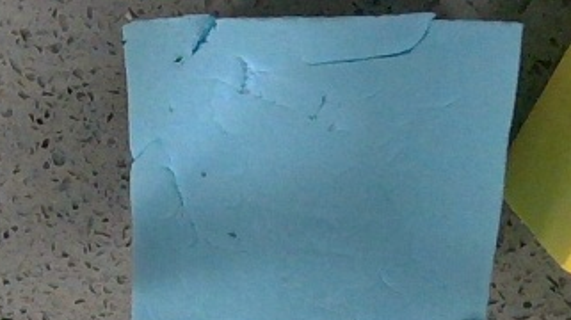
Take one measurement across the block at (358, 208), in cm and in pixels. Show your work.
Real span ~ 5.2 cm
Edges: (131, 182), (497, 224)
Span in the image = sqrt((497 - 131)**2 + (224 - 182)**2) = 368 px
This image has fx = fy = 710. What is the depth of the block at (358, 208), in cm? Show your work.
Distance from the camera = focal length * real span / span in the image = 710 * 5.2 / 368 = 10.0 cm
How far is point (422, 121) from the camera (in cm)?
9.6
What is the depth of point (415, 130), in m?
0.096
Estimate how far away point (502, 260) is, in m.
0.154
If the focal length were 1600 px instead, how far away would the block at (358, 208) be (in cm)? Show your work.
Distance from the camera = focal length * real span / span in the image = 1600 * 5.2 / 368 = 22.6 cm
